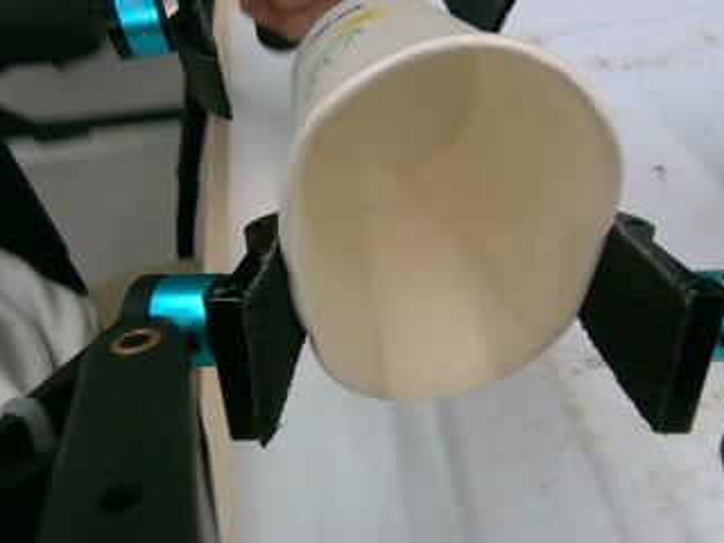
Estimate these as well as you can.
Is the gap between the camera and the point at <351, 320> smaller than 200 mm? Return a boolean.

true

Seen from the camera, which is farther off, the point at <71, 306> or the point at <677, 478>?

the point at <71, 306>

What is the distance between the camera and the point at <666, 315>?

about 72 mm

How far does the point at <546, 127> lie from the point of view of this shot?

about 88 mm

